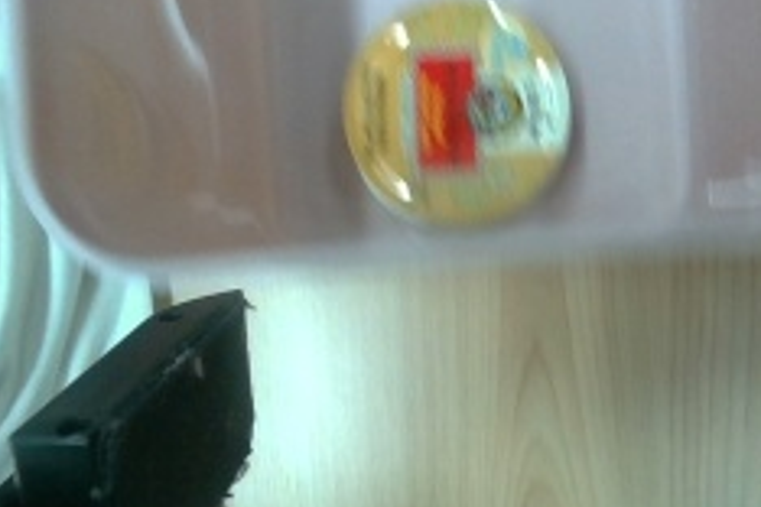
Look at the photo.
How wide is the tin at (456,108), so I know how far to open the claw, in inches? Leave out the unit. 2.9
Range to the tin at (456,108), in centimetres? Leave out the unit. 22.8
